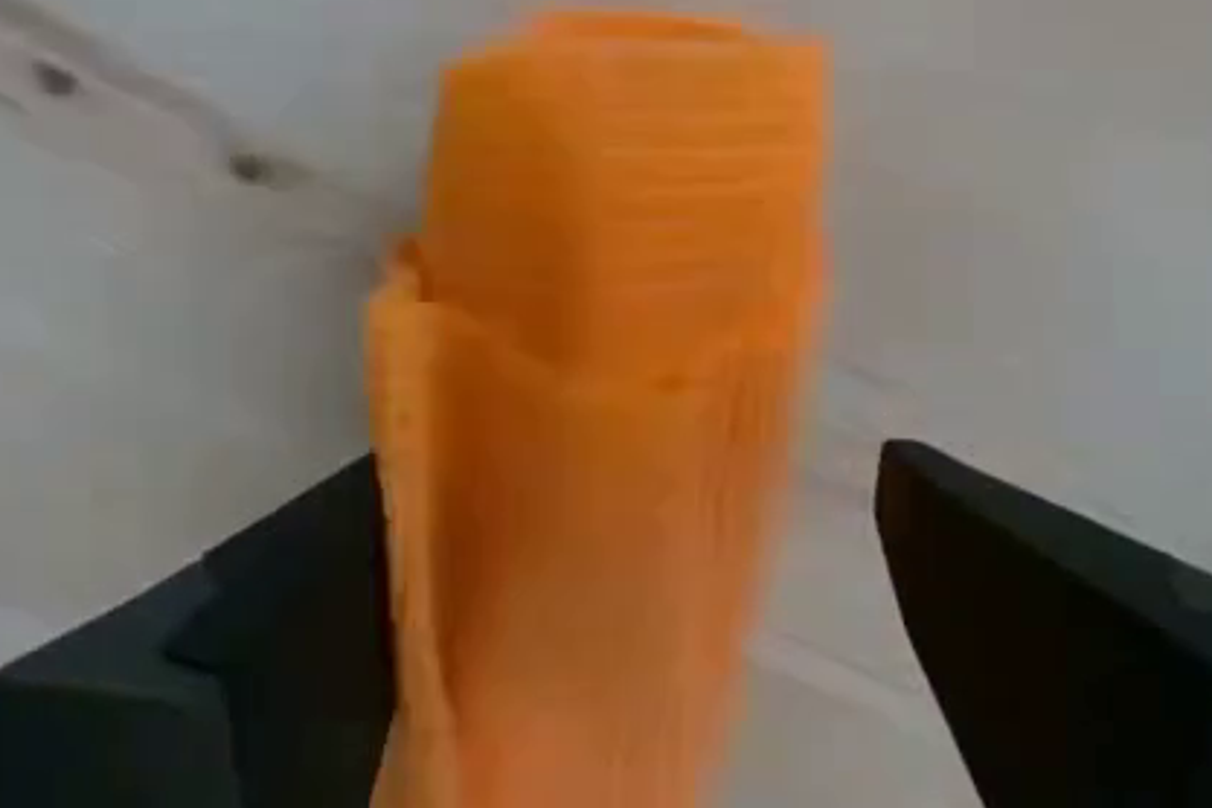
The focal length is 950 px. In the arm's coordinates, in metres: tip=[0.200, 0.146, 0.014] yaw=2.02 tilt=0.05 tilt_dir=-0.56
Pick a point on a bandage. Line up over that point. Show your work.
Bandage: pixel (600, 399)
Going straight down, the gripper lands at: (662, 478)
Gap right in the image: about -0.007 m
Gap up in the image: about 0.016 m
Image right, in the arm's axes = (cos(yaw), sin(yaw)) = (cos(2.02), sin(2.02)) = (-0.434, 0.901)
Image up, in the arm's axes = (-sin(yaw), cos(yaw)) = (-0.901, -0.434)
Move = gap right * image right + gap up * image up = -0.007 * (-0.434, 0.901) + 0.016 * (-0.901, -0.434) = (-0.011, -0.013) m
Goal = tip + move = (0.200, 0.146) + (-0.011, -0.013) = (0.189, 0.133) m
Distance to move = sqrt((-0.011)^2 + (-0.013)^2) = 0.017 m
Lined up to begin with (within 0.02 m)? 0.017 < 0.02, so yes
